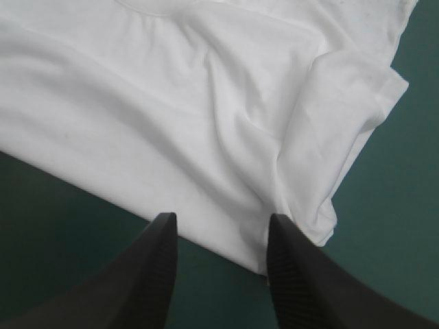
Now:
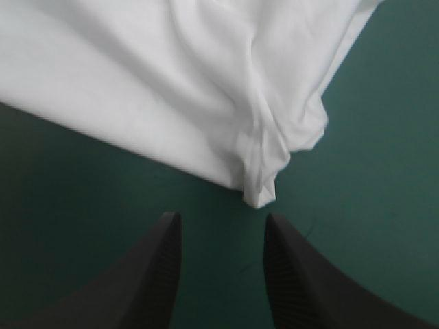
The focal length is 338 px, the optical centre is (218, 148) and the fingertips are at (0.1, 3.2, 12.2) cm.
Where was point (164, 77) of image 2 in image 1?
[209, 176]
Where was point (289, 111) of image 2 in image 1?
[305, 215]
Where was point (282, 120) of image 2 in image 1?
[300, 222]
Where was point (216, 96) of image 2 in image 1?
[248, 195]
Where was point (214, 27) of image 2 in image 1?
[248, 141]
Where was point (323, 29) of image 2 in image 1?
[331, 152]
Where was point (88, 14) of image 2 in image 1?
[153, 125]
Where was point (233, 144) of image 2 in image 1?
[261, 236]
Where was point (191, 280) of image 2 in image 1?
out of view
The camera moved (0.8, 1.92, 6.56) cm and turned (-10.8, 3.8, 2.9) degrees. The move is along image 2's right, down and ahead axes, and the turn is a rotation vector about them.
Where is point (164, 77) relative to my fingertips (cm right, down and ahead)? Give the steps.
In image 1: (209, 176)
Lens distortion: small
With the camera's turn undone = (209, 176) rotated by (10.8, -3.8, -2.9) degrees = (186, 113)
Disparity in y = 113 - 77 = 36 px
Pixels from centre = 113 - 148 = -35 px
Depth = (focal length * move down - pixels from centre * move ahead) / disparity = (338 * 1.92 - (-35) * 6.56) / 36 = (648.96 - (-229.6)) / 36 = 878.56 / 36 = 24.4 cm
Right of the camera = (x - centre x) * depth / focal length = (164 - 218) * 24.4 / 338 = -3.9 cm
Down from the camera = (y - centre y) * depth / focal length = (77 - 148) * 24.4 / 338 = -5.1 cm
Offset = (right, down, depth) - fingertips = (-3.9, -5.1, 24.4) - (0.1, 3.2, 12.2) = (-4.0, -8.3, 12.2) cm
Between the fingers? no
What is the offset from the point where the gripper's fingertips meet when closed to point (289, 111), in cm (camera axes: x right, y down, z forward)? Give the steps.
In image 1: (305, 215)
Lens distortion: small
With the camera's turn undone = (305, 215) rotated by (10.8, -3.8, -2.9) degrees = (282, 146)
Disparity in y = 146 - 111 = 35 px
Pixels from centre = 146 - 148 = -2 px
Depth = (focal length * move down - pixels from centre * move ahead) / disparity = (338 * 1.92 - (-2) * 6.56) / 35 = (648.96 - (-13.12)) / 35 = 662.08 / 35 = 18.9 cm
Right of the camera = (x - centre x) * depth / focal length = (289 - 218) * 18.9 / 338 = 4.0 cm
Down from the camera = (y - centre y) * depth / focal length = (111 - 148) * 18.9 / 338 = -2.1 cm
Offset = (right, down, depth) - fingertips = (4.0, -2.1, 18.9) - (0.1, 3.2, 12.2) = (3.9, -5.3, 6.7) cm
Between the fingers? no
